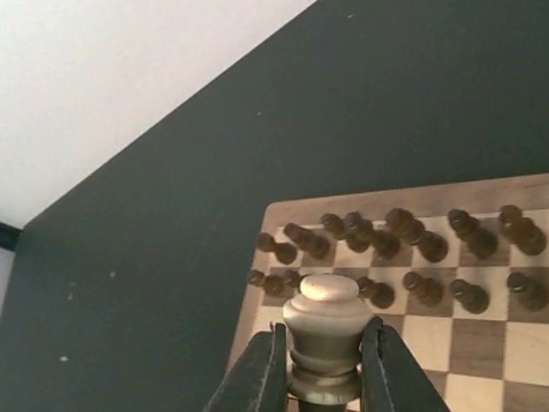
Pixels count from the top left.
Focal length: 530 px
Which is nearer to us in this shot, point (274, 208) or point (123, 341)?
1) point (274, 208) 2) point (123, 341)
-> 1
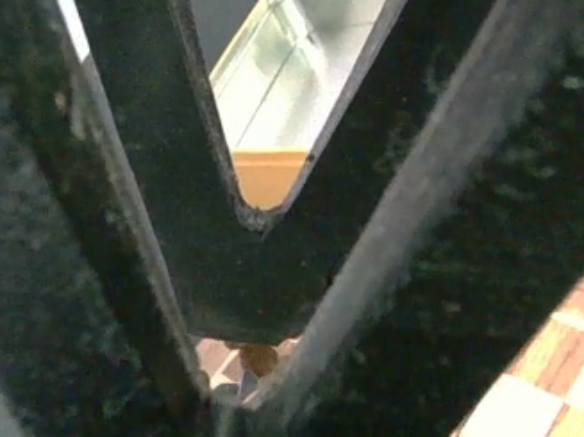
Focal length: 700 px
Which is nearer to us in this shot, point (425, 52) or point (124, 286)?
1) point (425, 52) 2) point (124, 286)
-> 2
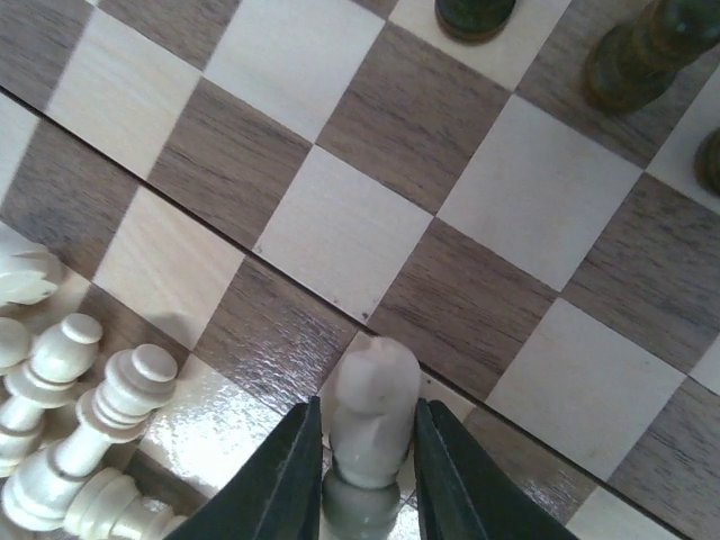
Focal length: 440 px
Which is nearer to us in this shot, point (269, 465) or point (322, 295)?
1) point (269, 465) 2) point (322, 295)
-> 1
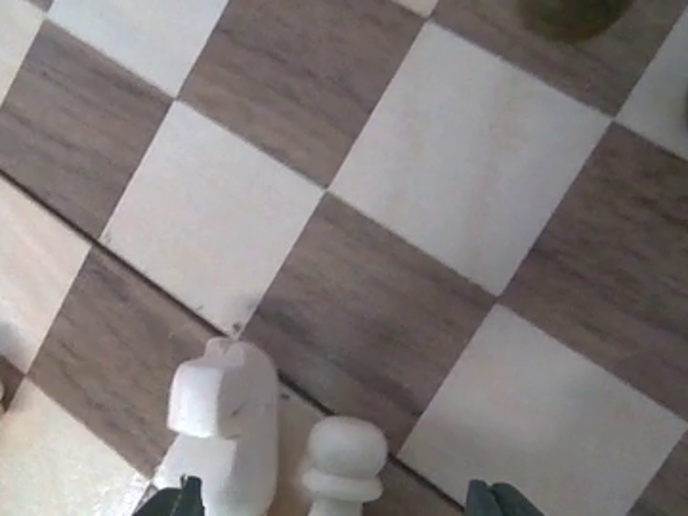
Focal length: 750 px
Which is nearer to us in this shot, point (648, 167) or point (136, 205)?
1) point (136, 205) 2) point (648, 167)
-> 2
